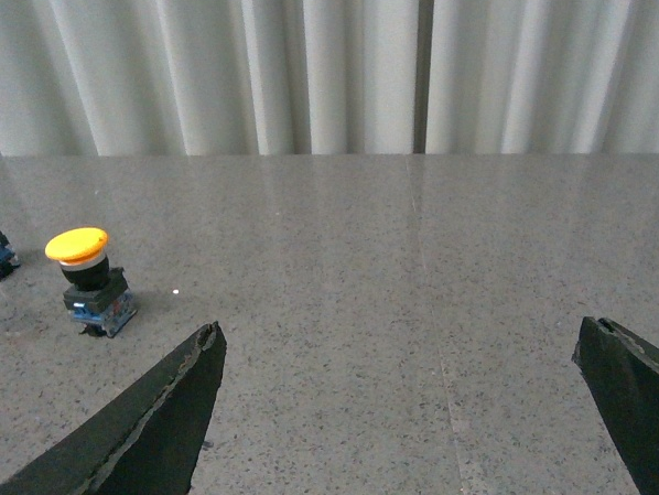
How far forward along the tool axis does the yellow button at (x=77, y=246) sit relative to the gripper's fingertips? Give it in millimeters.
183 millimeters
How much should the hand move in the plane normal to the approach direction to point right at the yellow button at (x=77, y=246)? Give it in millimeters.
left 201 millimeters, down 89 millimeters
